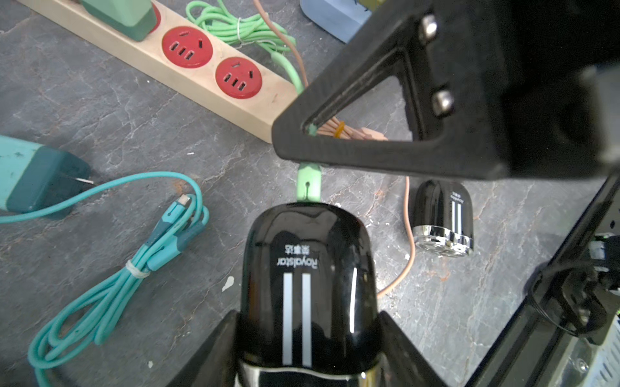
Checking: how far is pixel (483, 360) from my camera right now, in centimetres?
21.0
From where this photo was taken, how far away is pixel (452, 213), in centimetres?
20.1
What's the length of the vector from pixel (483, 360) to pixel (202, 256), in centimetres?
27.7
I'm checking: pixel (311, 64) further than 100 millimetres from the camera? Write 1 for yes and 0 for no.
1
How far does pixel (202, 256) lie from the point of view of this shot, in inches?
6.5
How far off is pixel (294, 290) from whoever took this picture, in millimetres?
75
